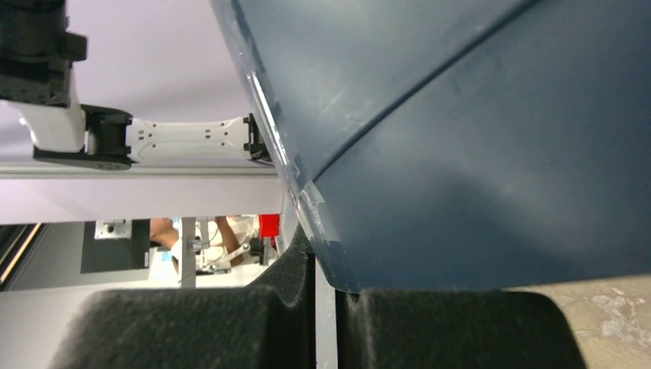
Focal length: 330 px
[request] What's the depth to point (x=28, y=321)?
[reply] Roughly 107.6 inches.
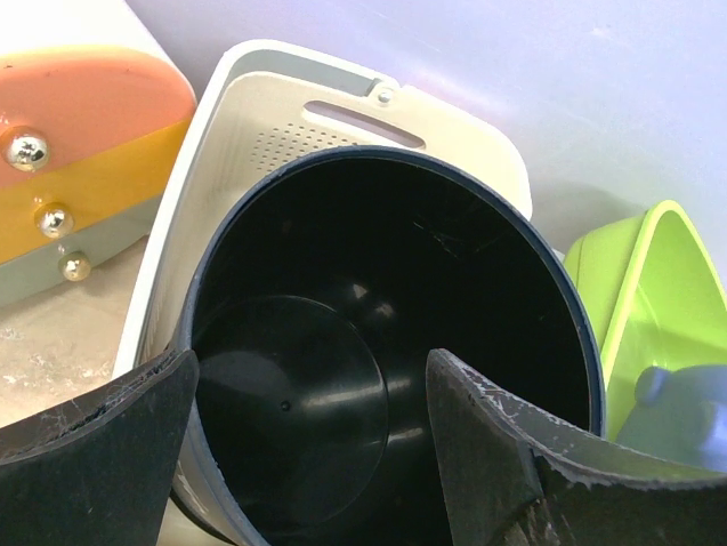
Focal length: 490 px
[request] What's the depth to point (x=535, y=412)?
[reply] Roughly 3.8 inches.
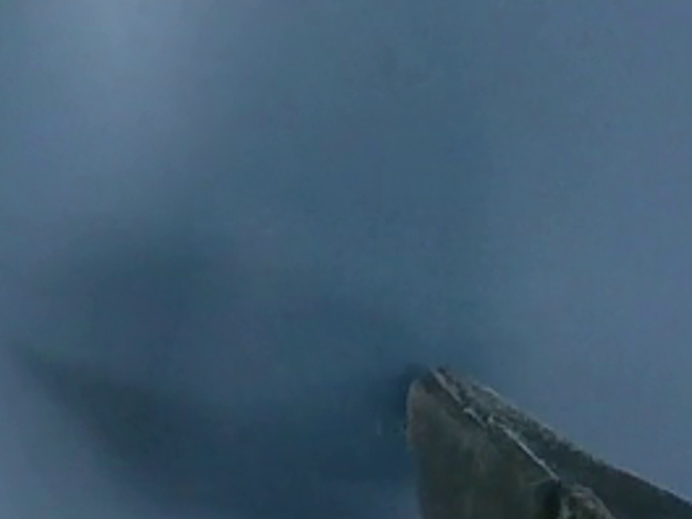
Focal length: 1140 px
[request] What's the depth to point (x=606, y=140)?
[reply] Roughly 6.4 inches.
